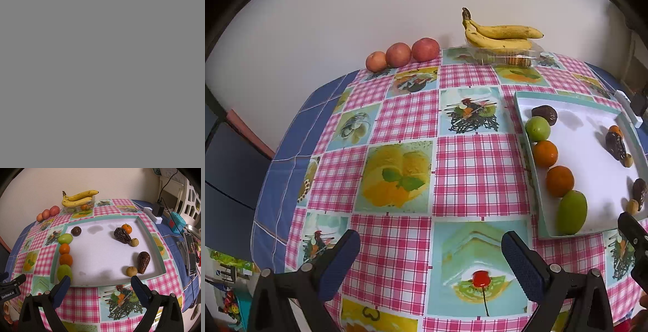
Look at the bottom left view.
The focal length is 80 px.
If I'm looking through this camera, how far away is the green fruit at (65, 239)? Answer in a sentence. The range from the camera to the green fruit at (65, 239) is 8.2 in.
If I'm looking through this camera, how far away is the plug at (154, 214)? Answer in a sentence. The range from the camera to the plug at (154, 214) is 9.6 in.
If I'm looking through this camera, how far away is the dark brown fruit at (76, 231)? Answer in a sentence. The range from the camera to the dark brown fruit at (76, 231) is 9.1 in.
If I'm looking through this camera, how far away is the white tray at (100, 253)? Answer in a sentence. The range from the camera to the white tray at (100, 253) is 8.0 in.
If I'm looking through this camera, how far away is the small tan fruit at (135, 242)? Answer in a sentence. The range from the camera to the small tan fruit at (135, 242) is 7.4 in.
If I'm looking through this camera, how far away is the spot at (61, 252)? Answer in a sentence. The range from the camera to the spot at (61, 252) is 7.7 in.
